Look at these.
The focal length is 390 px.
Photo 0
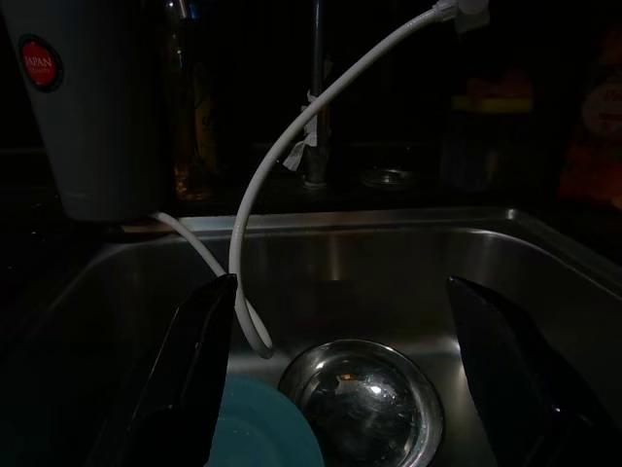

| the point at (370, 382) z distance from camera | 440 millimetres |
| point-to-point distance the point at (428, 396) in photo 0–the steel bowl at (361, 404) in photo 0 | 73 millimetres |
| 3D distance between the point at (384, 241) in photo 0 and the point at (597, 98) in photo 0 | 299 millimetres |
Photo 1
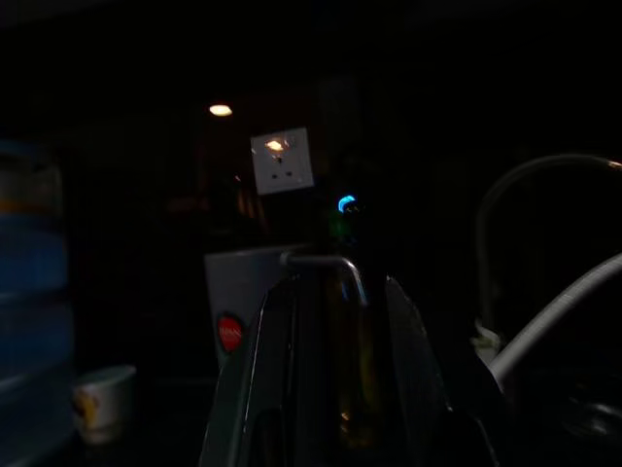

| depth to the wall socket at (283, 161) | 539 millimetres |
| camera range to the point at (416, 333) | 84 millimetres |
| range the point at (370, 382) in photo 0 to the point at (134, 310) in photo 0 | 279 millimetres |
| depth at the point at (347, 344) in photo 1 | 442 millimetres |
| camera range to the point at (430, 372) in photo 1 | 74 millimetres |
